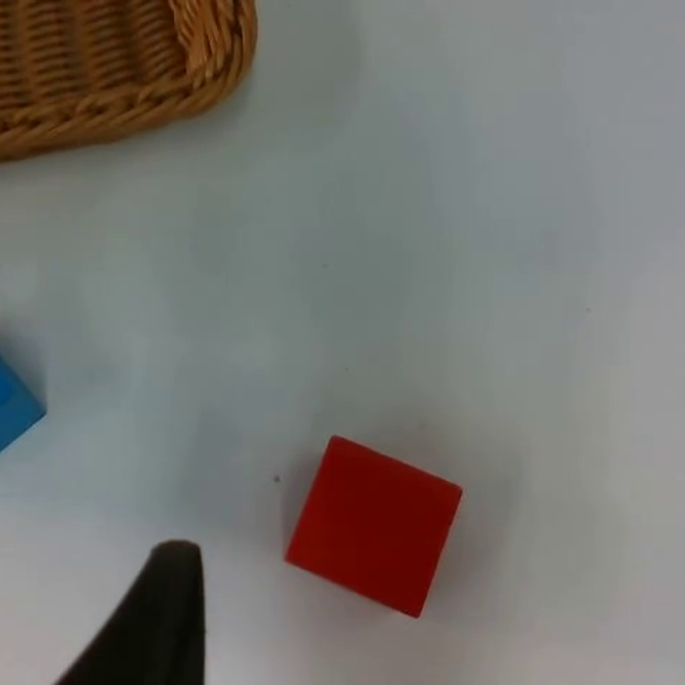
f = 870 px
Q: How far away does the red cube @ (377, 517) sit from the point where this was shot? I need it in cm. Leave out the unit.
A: 29.1
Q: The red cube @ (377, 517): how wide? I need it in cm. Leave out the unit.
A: 4.6
